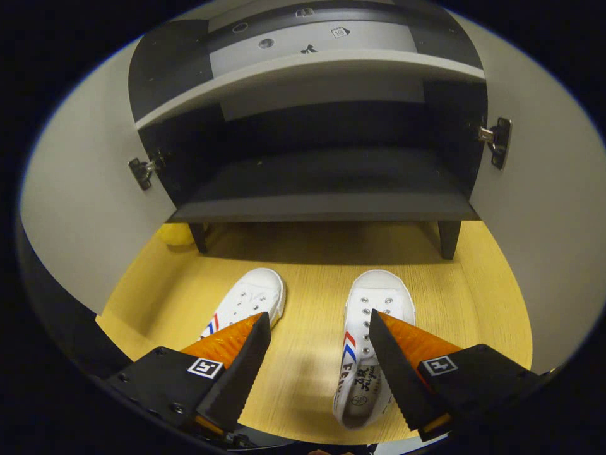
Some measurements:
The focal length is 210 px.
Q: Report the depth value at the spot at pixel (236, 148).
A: 0.468 meters.
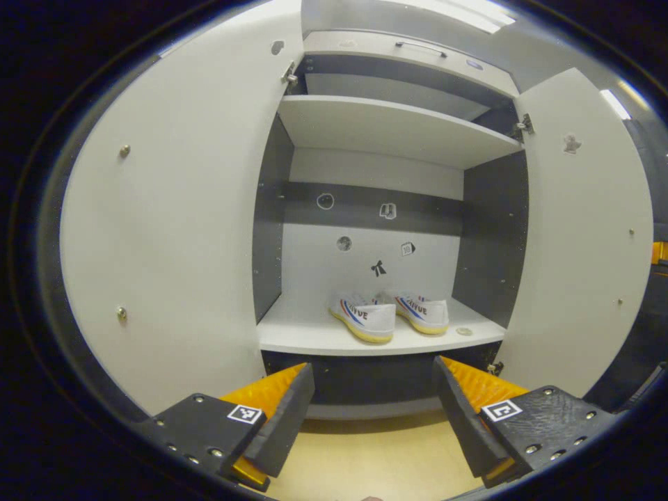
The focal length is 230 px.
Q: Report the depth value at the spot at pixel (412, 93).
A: 0.424 meters.
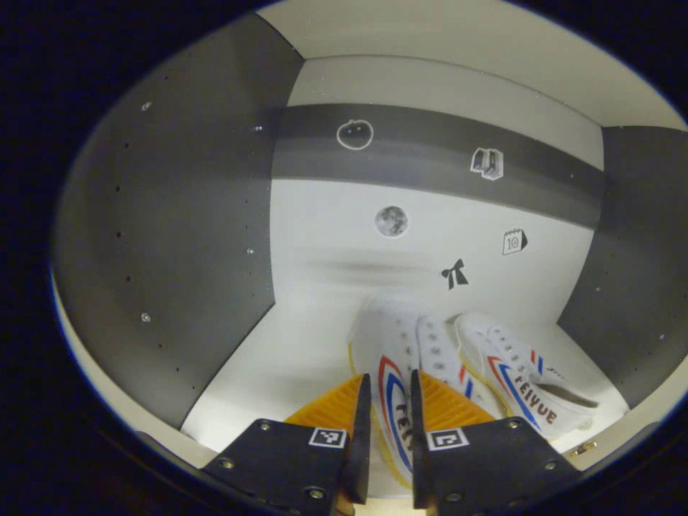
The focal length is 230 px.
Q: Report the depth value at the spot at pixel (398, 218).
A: 0.283 meters.
